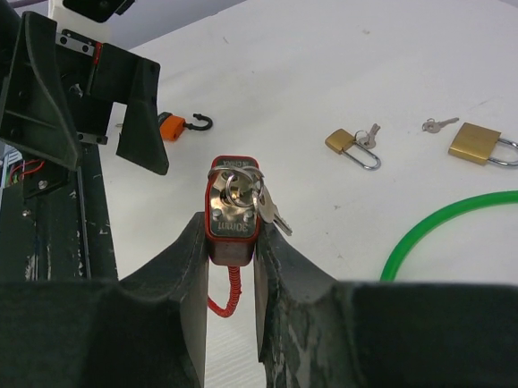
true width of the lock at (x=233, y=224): 17 millimeters
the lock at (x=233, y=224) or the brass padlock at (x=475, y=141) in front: The lock
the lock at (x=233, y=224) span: 41 millimeters
